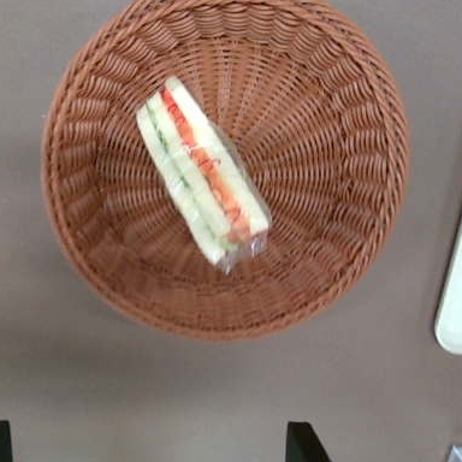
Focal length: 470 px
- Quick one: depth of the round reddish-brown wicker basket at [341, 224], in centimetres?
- 42.1 cm
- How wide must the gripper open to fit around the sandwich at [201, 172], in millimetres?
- 55 mm
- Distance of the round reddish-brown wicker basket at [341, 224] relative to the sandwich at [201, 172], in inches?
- 6.3 in
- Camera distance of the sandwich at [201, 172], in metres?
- 0.332 m
